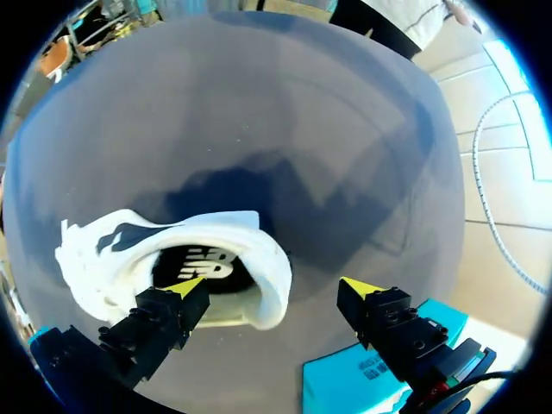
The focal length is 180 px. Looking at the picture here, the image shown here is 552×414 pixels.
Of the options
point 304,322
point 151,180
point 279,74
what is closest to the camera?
point 151,180

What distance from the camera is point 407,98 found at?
0.840ft

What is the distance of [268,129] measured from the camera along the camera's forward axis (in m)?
0.198

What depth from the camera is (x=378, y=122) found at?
234mm

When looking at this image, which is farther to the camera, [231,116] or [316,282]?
[316,282]

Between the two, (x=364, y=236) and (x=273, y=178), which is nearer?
(x=273, y=178)

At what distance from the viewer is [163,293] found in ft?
0.227

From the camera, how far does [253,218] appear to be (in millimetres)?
193

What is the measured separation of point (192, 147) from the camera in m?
0.181

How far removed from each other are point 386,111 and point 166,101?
1.118 feet

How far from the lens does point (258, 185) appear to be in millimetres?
199

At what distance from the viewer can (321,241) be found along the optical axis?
21.9 centimetres

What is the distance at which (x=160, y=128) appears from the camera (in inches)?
6.67

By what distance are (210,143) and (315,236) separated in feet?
0.536

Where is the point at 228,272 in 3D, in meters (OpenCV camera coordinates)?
(-0.041, 0.055, 0.156)

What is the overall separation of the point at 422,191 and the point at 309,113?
0.855 ft

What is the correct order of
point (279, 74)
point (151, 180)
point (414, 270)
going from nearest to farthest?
point (151, 180)
point (279, 74)
point (414, 270)

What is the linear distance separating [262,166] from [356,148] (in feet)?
0.442

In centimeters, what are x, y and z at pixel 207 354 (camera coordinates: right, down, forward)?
(-9.9, 21.2, 19.3)

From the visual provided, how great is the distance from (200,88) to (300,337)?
367 mm

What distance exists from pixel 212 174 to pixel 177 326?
15.8cm

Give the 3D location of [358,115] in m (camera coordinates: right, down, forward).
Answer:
(0.125, -0.143, 0.225)
